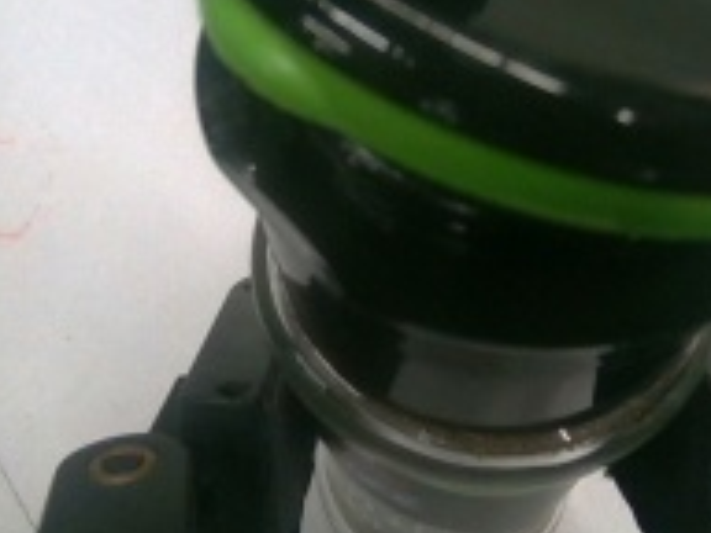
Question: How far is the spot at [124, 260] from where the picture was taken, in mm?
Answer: The camera is 162 mm from the spot at [124, 260].

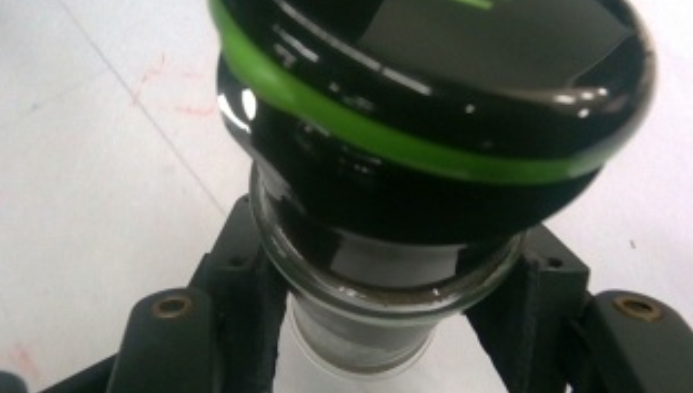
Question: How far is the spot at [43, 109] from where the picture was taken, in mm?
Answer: The camera is 235 mm from the spot at [43, 109].

